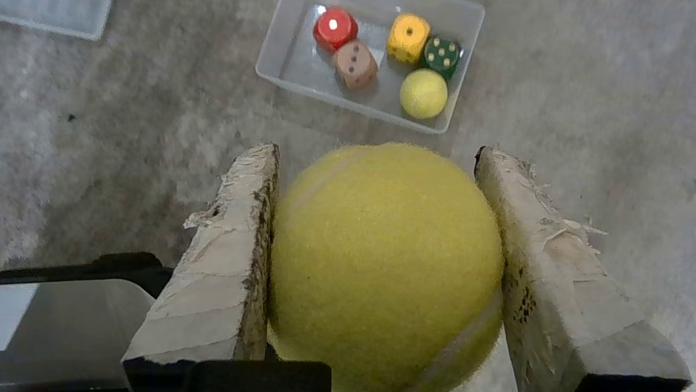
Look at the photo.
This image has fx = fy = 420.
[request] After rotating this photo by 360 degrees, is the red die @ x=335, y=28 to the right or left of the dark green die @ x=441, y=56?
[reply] left
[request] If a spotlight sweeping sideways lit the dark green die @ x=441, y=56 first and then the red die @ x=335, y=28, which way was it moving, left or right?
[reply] left
